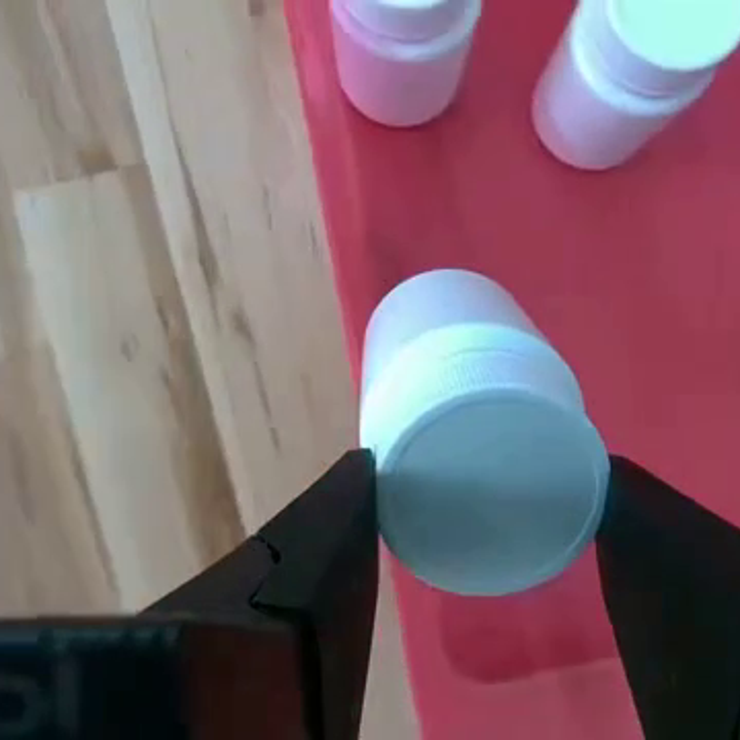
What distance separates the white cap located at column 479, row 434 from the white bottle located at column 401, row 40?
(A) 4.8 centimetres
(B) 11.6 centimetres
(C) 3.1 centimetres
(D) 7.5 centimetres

(B)

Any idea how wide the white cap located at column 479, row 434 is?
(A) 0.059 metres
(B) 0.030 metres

(B)

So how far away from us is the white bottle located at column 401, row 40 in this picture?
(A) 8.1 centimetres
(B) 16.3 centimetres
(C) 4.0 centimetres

(B)

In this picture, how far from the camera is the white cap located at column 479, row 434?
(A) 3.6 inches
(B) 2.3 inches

(A)

